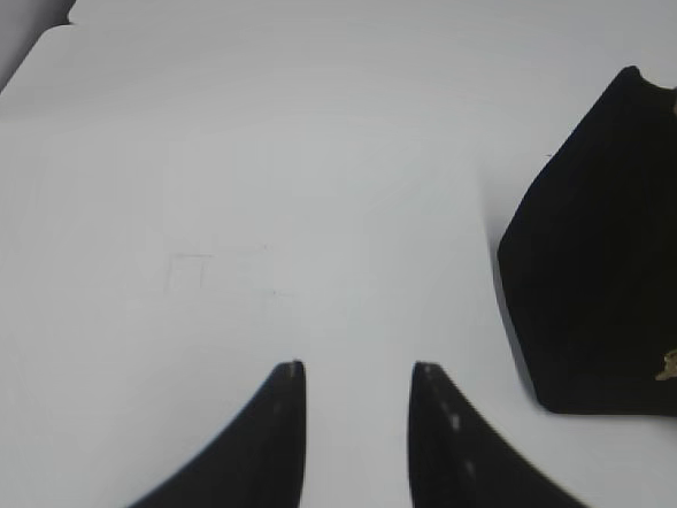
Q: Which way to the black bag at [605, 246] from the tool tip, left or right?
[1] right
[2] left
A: [1]
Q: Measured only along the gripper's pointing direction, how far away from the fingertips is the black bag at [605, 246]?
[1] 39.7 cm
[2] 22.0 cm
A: [2]
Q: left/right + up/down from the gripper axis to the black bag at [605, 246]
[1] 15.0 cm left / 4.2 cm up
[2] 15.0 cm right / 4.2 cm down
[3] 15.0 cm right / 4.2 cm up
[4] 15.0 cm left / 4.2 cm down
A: [2]
